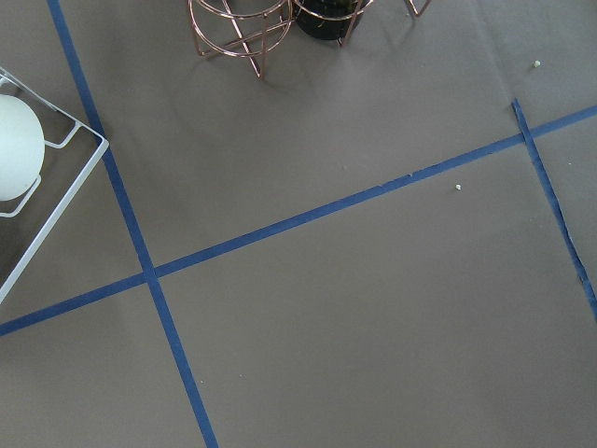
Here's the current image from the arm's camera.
**Question:** distance the spot at (273, 210) and the spot at (572, 287)
Use centimetres.
**Answer:** 31.5

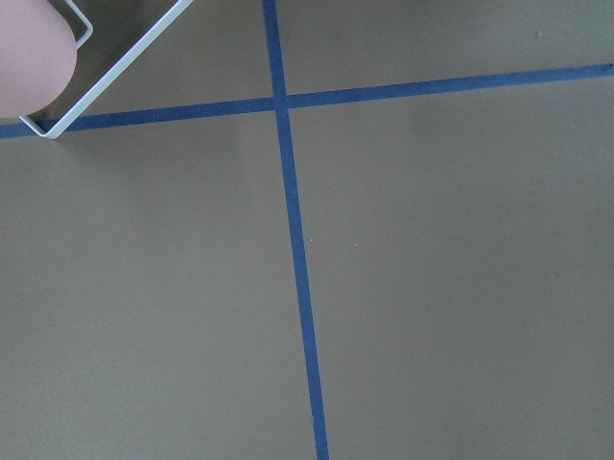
**Question:** distance the spot at (165, 443) and the spot at (309, 46)
Use centimetres.
**Answer:** 33.0

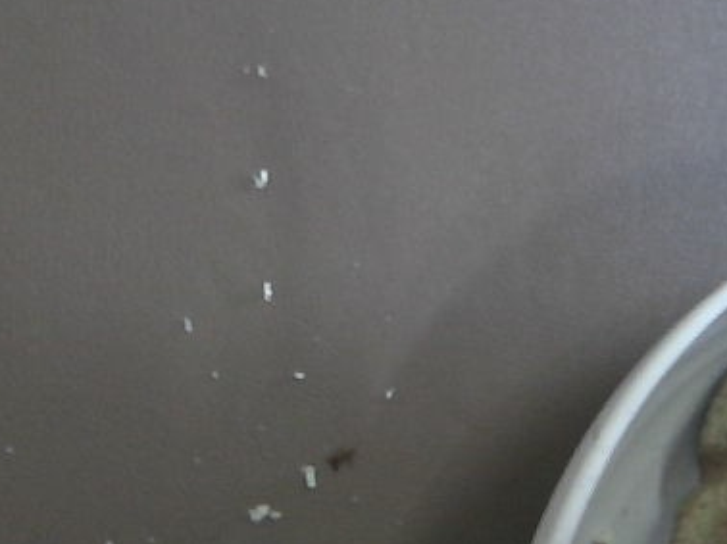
**Question:** distance the spot at (541, 320) and the spot at (170, 358)
Use centimetres.
**Answer:** 6.7

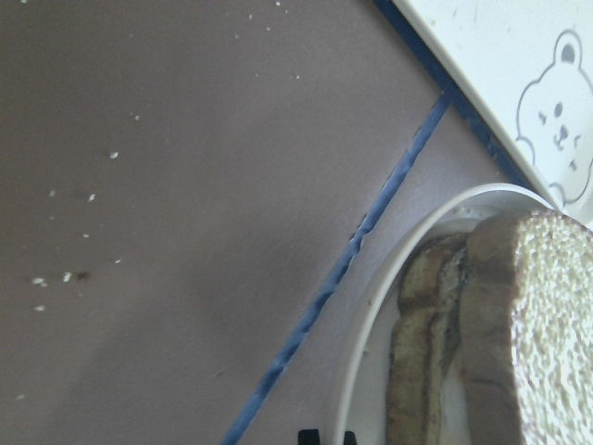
**Question:** distance the spot at (582, 74) and the spot at (468, 159)
Use centimetres.
**Answer:** 14.6

